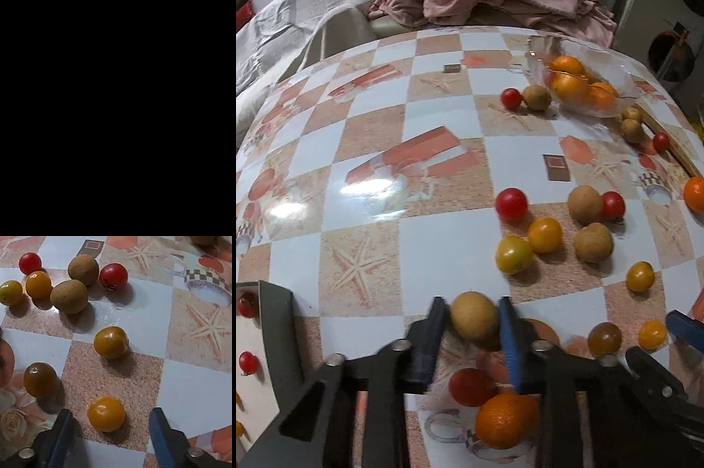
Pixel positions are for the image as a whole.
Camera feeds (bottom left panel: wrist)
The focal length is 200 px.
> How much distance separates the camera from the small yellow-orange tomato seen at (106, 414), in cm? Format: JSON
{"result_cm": 11.1}
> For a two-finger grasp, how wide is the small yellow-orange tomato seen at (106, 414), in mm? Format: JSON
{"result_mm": 22}
